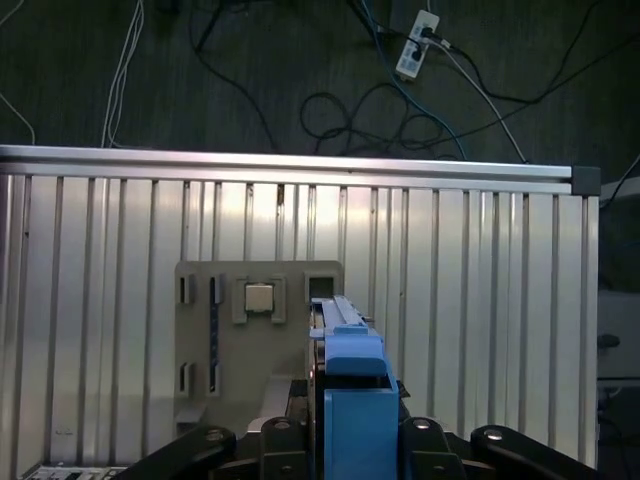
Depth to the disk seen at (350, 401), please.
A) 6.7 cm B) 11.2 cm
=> B
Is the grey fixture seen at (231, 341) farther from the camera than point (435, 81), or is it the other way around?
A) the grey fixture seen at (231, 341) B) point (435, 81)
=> B
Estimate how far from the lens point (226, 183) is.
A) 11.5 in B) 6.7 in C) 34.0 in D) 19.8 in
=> D
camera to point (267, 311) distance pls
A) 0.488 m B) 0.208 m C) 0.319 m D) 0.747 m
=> A
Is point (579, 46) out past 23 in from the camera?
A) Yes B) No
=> A
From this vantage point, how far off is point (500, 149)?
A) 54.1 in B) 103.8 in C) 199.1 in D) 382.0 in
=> A
